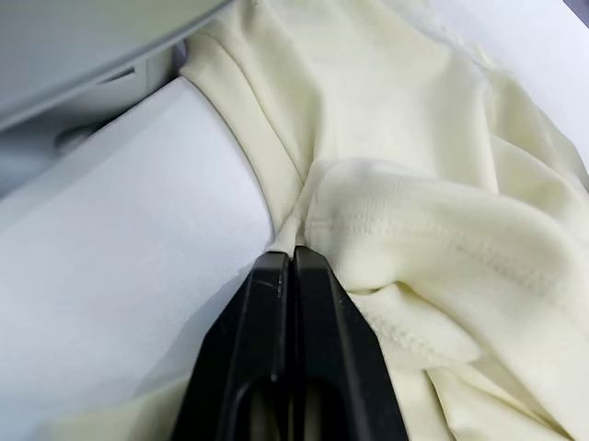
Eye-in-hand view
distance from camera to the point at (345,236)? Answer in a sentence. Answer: The point at (345,236) sits 85 millimetres from the camera.
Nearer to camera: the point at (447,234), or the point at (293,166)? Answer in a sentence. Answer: From the camera's viewpoint, the closer of the point at (447,234) and the point at (293,166) is the point at (447,234).
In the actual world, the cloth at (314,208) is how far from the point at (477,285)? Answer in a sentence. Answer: The direct distance between the cloth at (314,208) and the point at (477,285) works out to 52 millimetres.
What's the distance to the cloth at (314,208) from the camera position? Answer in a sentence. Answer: Seen from the camera, the cloth at (314,208) lies at a depth of 96 millimetres.
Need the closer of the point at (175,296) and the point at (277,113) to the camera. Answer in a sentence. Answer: Of the point at (175,296) and the point at (277,113), nearest the camera position is the point at (175,296).
